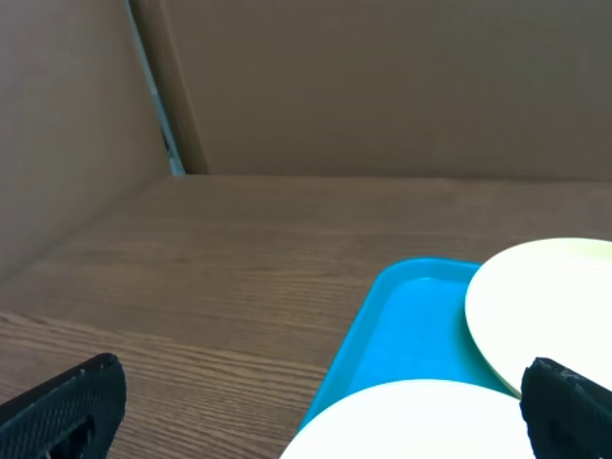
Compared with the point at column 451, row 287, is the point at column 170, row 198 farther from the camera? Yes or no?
Yes.
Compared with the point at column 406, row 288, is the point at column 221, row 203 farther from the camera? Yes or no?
Yes.
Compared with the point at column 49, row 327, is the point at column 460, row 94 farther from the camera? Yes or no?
Yes.
